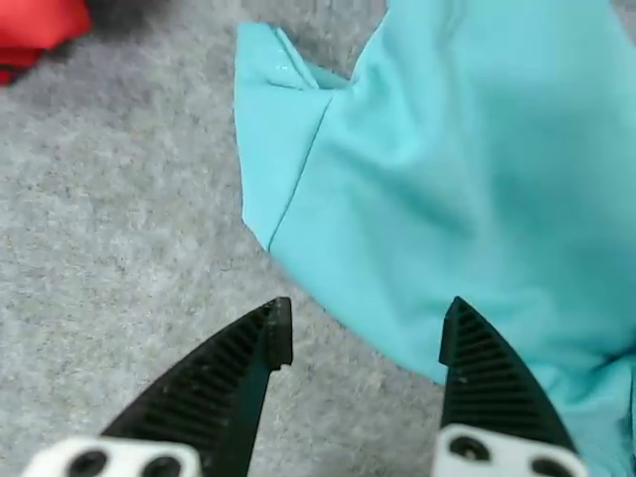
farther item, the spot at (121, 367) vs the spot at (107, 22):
the spot at (121, 367)
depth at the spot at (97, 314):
0.21 metres
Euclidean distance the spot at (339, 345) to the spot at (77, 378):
0.12 metres
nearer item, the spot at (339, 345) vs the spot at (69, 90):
the spot at (69, 90)
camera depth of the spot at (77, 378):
0.21 metres
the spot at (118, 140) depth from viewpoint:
0.19 metres
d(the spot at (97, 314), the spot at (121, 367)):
0.03 metres
